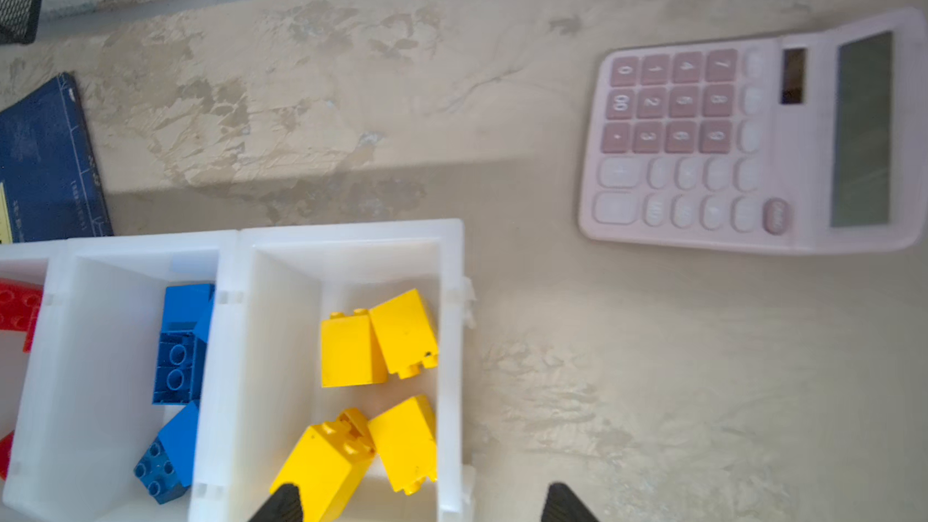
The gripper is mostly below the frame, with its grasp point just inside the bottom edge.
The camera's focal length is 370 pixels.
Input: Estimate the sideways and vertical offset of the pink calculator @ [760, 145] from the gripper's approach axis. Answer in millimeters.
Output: right 188 millimeters, then up 65 millimeters
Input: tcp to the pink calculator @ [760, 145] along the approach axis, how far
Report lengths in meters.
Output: 0.153 meters
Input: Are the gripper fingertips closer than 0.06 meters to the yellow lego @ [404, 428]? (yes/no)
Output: no
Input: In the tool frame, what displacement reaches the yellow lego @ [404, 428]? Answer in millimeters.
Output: left 8 millimeters, then down 69 millimeters, then forward 95 millimeters
